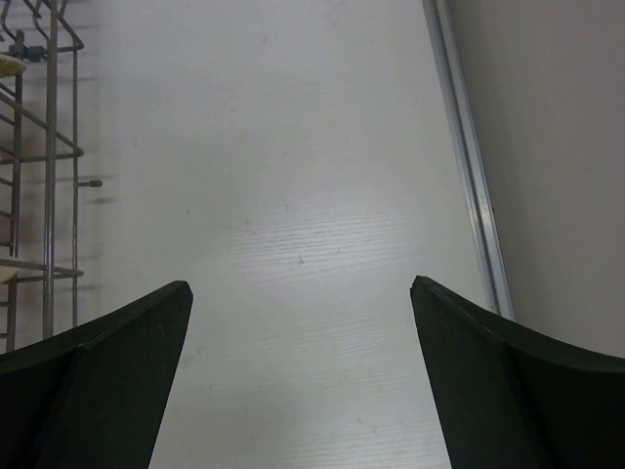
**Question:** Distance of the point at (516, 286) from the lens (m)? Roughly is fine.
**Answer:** About 0.40 meters

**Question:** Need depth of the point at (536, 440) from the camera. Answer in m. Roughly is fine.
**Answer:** About 0.07 meters

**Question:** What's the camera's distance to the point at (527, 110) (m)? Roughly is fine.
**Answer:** About 0.36 meters

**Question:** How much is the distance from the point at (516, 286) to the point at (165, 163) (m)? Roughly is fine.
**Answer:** About 0.38 meters

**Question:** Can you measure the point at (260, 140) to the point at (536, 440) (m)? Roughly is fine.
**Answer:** About 0.37 meters

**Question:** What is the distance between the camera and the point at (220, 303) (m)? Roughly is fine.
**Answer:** About 0.37 meters

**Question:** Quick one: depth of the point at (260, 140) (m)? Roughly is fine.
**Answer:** About 0.40 meters

